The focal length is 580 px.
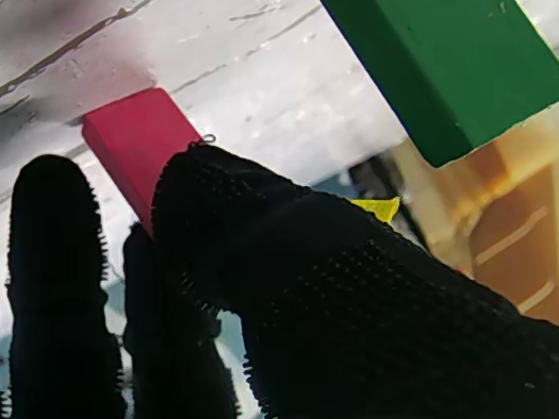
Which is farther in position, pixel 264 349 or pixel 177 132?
pixel 177 132

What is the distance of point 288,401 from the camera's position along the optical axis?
0.197 feet

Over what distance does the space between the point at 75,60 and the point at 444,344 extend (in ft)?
0.22

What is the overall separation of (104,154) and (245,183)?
0.118 ft

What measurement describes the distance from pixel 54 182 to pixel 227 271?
0.04 metres

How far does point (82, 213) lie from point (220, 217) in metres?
0.03

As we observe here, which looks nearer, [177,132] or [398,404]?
[398,404]

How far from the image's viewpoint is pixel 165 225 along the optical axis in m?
0.08

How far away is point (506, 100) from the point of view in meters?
0.08

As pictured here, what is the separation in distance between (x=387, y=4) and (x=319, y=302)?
1.43 inches

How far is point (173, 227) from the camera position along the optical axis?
3.11 inches

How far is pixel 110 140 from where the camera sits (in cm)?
10.2

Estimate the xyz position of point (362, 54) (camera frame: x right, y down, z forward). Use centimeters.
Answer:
(0.9, -1.9, 7.9)

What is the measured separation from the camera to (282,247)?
0.225 feet

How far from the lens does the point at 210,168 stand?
3.24 inches

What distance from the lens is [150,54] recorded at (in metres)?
0.10

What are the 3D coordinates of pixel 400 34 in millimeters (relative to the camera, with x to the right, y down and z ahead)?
(13, -20, 75)

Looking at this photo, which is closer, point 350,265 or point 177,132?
point 350,265

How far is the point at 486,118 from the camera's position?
77 millimetres

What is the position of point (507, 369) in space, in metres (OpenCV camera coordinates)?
(0.017, 0.013, 0.053)
